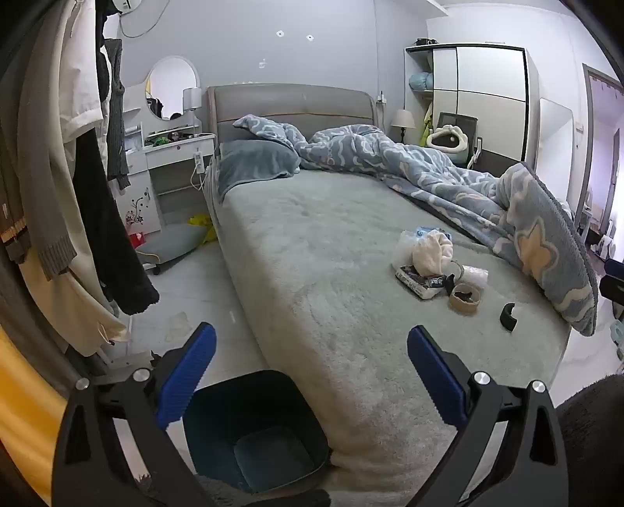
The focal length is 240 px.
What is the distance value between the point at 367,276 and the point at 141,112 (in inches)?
75.49

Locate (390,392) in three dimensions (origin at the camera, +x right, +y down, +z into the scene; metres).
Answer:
(0.087, 0.145, 0.219)

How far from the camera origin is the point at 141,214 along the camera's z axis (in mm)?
1336

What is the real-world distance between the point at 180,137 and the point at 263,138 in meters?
0.67

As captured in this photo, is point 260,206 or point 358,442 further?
point 260,206

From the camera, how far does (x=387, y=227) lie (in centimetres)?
56.6

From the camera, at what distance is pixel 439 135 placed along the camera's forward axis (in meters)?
1.75

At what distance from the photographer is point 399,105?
7.178ft

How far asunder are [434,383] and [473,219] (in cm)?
60.2

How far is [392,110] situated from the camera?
7.163 feet

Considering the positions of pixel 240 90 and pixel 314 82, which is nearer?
pixel 240 90

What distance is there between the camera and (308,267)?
430mm

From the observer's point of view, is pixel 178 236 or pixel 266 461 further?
pixel 178 236

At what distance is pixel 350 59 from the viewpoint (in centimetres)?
172.6

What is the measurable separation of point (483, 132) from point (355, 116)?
4.067 feet

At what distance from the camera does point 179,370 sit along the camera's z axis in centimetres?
7.1

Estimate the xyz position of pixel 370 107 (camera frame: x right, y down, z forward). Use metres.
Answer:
(0.594, -1.473, 1.948)

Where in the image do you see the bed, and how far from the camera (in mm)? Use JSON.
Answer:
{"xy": [312, 242], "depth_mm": 506}
